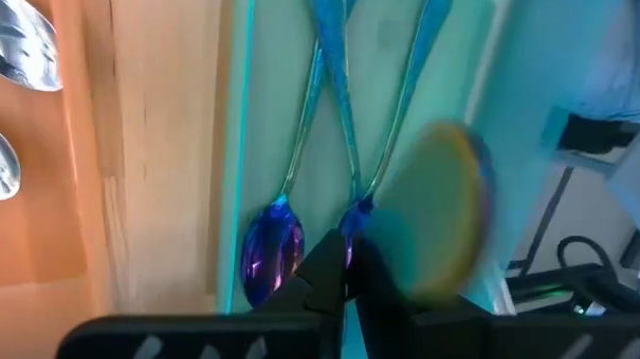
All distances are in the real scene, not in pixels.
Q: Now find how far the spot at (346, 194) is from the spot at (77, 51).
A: Around 16.6cm
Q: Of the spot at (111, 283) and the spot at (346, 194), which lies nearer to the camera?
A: The spot at (111, 283)
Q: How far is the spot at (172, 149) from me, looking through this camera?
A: Around 18.1cm
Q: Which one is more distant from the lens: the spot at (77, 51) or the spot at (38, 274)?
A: The spot at (38, 274)
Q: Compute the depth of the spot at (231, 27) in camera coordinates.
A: Around 17.0cm
